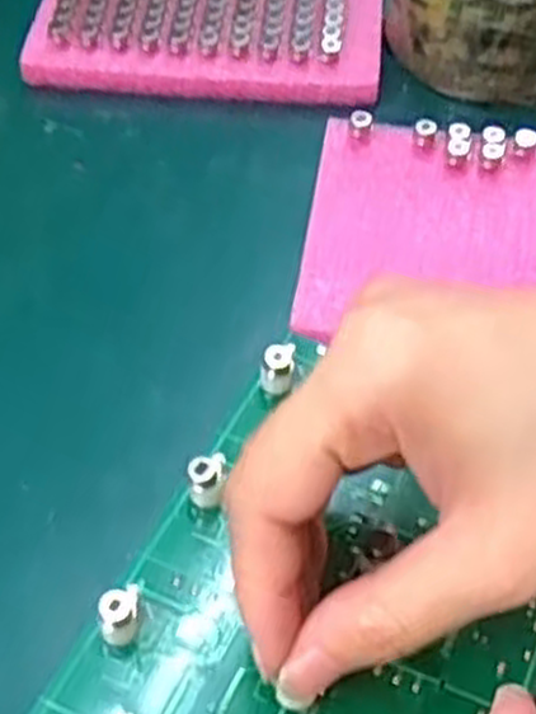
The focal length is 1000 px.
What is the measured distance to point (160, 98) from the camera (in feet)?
1.363

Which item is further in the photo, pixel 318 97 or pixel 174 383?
pixel 318 97

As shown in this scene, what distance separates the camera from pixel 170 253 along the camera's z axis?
359 mm

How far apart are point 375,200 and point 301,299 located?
5.6 cm

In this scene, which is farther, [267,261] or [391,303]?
[267,261]

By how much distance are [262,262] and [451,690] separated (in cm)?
16.7

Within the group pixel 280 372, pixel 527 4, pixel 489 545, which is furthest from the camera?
pixel 527 4

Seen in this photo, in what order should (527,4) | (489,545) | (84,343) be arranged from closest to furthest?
(489,545)
(84,343)
(527,4)

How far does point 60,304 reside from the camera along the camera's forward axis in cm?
34.2

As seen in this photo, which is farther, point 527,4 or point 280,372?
point 527,4

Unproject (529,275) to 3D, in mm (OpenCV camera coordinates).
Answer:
(88, -27, 337)

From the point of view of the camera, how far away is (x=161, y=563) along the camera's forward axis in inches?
10.32

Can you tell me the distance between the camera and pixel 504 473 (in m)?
0.196

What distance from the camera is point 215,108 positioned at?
41.5cm

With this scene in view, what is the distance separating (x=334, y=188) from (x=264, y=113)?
66mm

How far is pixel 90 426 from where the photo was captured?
0.305 metres

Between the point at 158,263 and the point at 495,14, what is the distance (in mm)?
162

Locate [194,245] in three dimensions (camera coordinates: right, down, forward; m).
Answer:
(-0.026, -0.039, 0.363)

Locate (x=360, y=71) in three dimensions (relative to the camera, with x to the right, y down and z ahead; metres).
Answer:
(0.037, -0.113, 0.411)

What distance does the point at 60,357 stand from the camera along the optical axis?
0.326 meters

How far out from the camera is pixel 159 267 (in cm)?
35.4

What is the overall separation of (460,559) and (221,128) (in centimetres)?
25.2

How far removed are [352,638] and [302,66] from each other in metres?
0.266
